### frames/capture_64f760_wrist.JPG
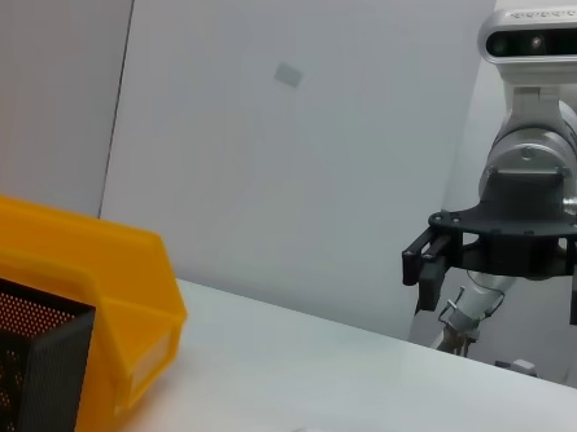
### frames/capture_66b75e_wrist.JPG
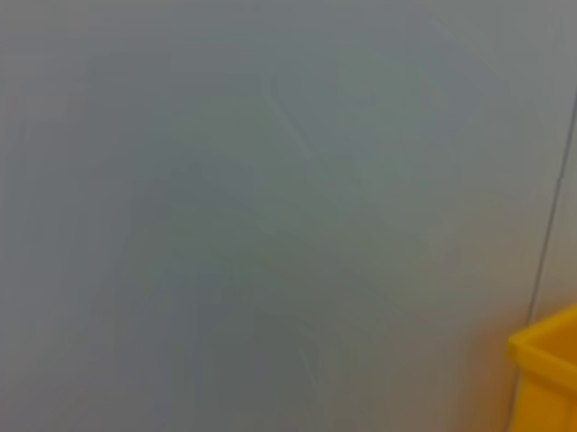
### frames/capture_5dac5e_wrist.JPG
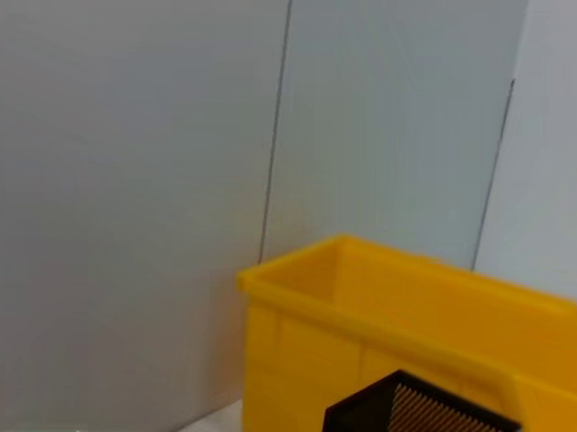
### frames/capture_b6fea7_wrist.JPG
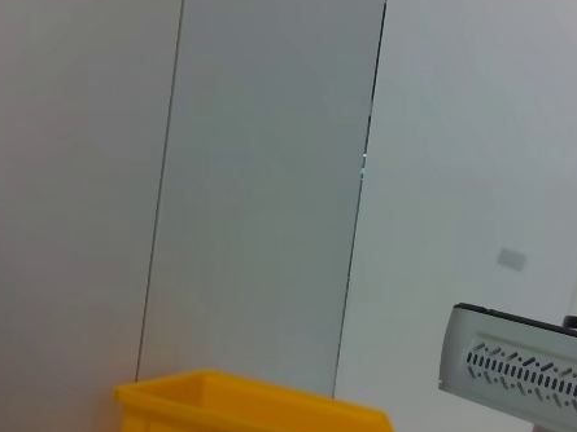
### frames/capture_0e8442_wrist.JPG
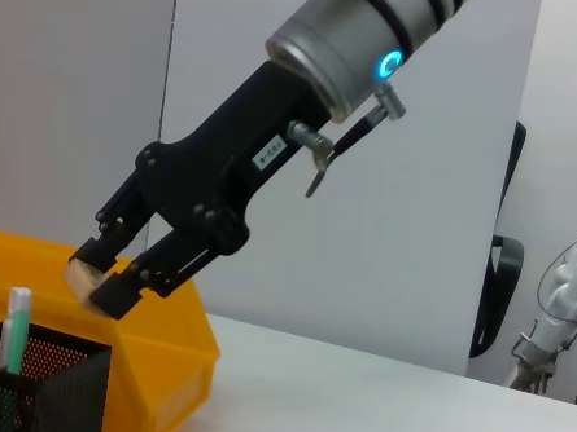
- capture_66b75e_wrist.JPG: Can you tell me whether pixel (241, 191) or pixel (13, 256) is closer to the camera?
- Pixel (13, 256).
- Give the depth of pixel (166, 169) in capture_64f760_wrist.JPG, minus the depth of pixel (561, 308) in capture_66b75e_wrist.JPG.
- 49.3 centimetres.
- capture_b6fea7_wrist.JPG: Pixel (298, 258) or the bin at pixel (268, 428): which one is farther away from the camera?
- Pixel (298, 258).
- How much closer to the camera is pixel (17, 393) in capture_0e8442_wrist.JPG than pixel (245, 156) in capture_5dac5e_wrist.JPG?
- 13.6 centimetres.
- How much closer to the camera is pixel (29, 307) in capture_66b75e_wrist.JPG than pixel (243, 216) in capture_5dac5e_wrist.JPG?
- 30.4 centimetres.
